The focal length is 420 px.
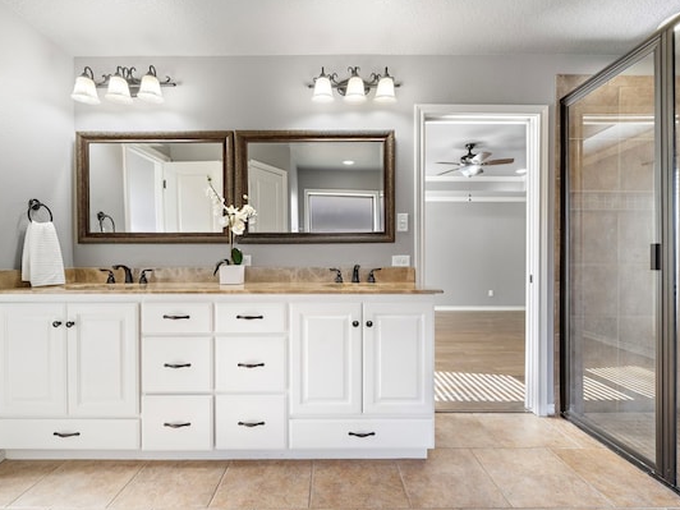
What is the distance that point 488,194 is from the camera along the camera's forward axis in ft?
25.2

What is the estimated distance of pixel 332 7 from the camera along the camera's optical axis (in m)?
2.26

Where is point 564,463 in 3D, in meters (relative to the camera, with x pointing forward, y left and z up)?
(2.17, -1.17, -1.09)

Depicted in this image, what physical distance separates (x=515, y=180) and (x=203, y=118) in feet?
20.9

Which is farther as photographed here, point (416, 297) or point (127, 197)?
point (127, 197)

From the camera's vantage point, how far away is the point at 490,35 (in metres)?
2.55

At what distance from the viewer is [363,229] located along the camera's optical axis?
110 inches

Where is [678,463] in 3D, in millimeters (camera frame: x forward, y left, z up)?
(1944, -1579, -973)

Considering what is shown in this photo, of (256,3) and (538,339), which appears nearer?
(256,3)

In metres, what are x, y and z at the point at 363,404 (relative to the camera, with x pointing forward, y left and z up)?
(2.16, -0.12, -0.78)

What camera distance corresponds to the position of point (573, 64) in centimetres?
282

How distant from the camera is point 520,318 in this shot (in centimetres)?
673

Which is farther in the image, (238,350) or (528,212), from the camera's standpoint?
(528,212)

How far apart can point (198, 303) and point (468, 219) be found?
20.9 ft

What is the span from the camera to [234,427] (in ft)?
7.11

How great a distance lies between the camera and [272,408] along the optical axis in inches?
85.3

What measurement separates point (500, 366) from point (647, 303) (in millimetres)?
2011

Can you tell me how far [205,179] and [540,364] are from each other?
8.46 ft

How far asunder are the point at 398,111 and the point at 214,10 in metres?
1.25

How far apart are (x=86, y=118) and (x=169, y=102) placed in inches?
22.3

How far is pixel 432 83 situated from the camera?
9.19 feet
